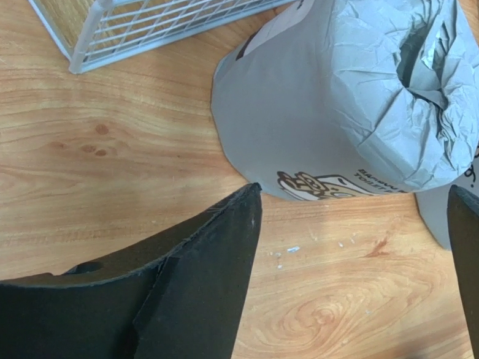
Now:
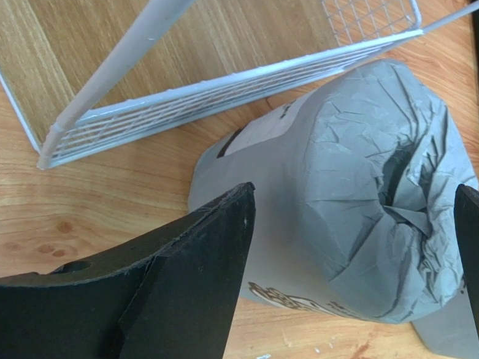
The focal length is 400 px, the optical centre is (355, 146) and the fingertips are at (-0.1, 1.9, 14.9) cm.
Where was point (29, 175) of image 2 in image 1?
[62, 80]
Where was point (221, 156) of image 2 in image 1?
[240, 57]
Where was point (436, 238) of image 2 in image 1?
[452, 108]
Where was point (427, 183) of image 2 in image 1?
[439, 67]
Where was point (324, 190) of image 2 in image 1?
[348, 61]
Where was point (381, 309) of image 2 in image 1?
[406, 171]
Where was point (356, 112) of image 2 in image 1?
out of view
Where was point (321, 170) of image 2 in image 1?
[344, 43]
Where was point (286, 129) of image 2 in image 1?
[305, 14]
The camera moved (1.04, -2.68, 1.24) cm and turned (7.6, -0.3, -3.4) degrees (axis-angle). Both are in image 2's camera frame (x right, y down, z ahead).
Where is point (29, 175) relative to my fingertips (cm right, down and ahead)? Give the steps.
Match in image 1: (62, 80)
Lens distortion: small
With the camera's turn undone = (62, 80) rotated by (-7.6, 0.3, 3.4) degrees = (73, 117)
Shift in y = 117 - 175 = -58 px
Pixels from centre = 117 - 146 = -29 px
Depth = (focal length * move down - pixels from centre * move ahead) / shift = (400 * (-2.68) - (-29) * 1.24) / (-58) = (-1072 - (-35.96)) / (-58) = -1036.04 / (-58) = 17.9 cm
Right of the camera: about -14.9 cm
Down from the camera: about 1.3 cm
Offset = (right, down, depth) - fingertips = (-14.9, 1.3, 17.9) - (-0.1, 1.9, 14.9) = (-14.8, -0.6, 3.0) cm
Would closing now pinch that exact spot? no
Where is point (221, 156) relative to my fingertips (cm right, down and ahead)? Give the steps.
Match in image 1: (240, 57)
Lens distortion: small
With the camera's turn undone = (240, 57) rotated by (-7.6, 0.3, 3.4) degrees = (248, 105)
Shift in y = 105 - 156 = -51 px
Pixels from centre = 105 - 146 = -41 px
Depth = (focal length * move down - pixels from centre * move ahead) / shift = (400 * (-2.68) - (-41) * 1.24) / (-51) = (-1072 - (-50.84)) / (-51) = -1021.16 / (-51) = 20.0 cm
Right of the camera = (x - centre x) * depth / focal length = (221 - 355) * 20.0 / 400 = -6.7 cm
Down from the camera = (y - centre y) * depth / focal length = (156 - 146) * 20.0 / 400 = 0.5 cm
Offset = (right, down, depth) - fingertips = (-6.7, 0.5, 20.0) - (-0.1, 1.9, 14.9) = (-6.6, -1.4, 5.1) cm
Would closing now pinch that exact spot? no
